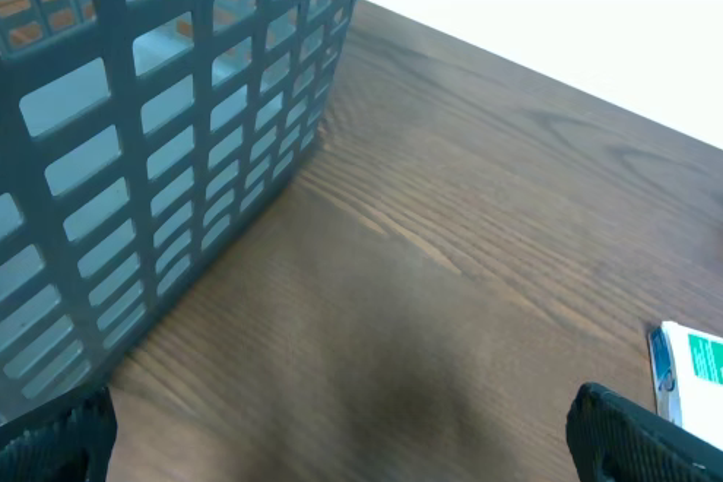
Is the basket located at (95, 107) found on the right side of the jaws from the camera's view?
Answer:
No.
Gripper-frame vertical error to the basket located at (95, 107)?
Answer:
Up: 4.8 centimeters.
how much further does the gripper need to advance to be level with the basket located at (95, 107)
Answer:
6.4 centimeters.
